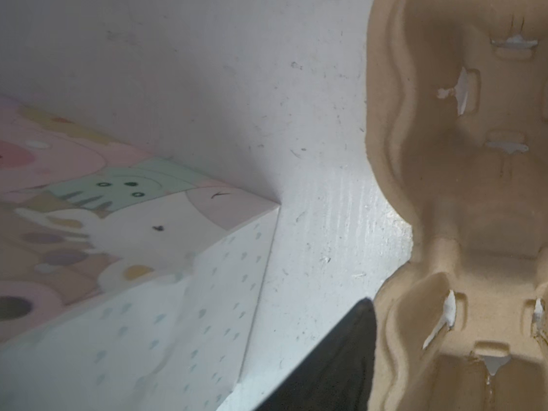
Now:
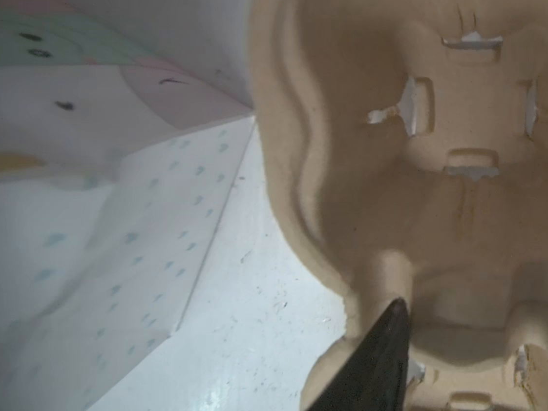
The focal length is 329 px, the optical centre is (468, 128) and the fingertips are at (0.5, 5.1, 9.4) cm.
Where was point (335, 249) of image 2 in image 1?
[409, 189]
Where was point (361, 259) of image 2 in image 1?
[427, 200]
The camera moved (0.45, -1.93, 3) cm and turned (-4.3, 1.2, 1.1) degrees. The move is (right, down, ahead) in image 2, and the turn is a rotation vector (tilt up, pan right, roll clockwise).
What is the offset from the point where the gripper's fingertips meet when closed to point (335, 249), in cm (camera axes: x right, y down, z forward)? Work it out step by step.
Same point in image 1: (409, 189)
Lens distortion: small
With the camera's turn undone = (409, 189) rotated by (4.3, -1.2, -1.1) degrees = (403, 165)
Disparity in y = 165 - 249 = -84 px
Pixels from centre = 165 - 128 = 37 px
Depth = (focal length × move down - pixels from centre × move ahead) / disparity = (329 × (-1.93) - 37 × 3) / (-84) = (-634.97 - 111) / (-84) = -745.97 / (-84) = 8.9 cm
Right of the camera ≈ -3.6 cm
Down from the camera ≈ 3.1 cm
Offset = (right, down, depth) - fingertips = (-3.6, 3.1, 8.9) - (0.5, 5.1, 9.4) = (-4.1, -2.0, -0.5) cm
Between the fingers? no
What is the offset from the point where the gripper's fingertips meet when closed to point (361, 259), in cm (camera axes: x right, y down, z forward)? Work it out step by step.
Same point in image 1: (427, 200)
Lens distortion: small
With the camera's turn undone = (427, 200) rotated by (4.3, -1.2, -1.1) degrees = (422, 175)
Disparity in y = 175 - 259 = -84 px
Pixels from centre = 175 - 128 = 47 px
Depth = (focal length × move down - pixels from centre × move ahead) / disparity = (329 × (-1.93) - 47 × 3) / (-84) = (-634.97 - 141) / (-84) = -775.97 / (-84) = 9.2 cm
Right of the camera ≈ -3.0 cm
Down from the camera ≈ 3.5 cm
Offset = (right, down, depth) - fingertips = (-3.0, 3.5, 9.2) - (0.5, 5.1, 9.4) = (-3.5, -1.6, -0.2) cm
Between the fingers? maybe
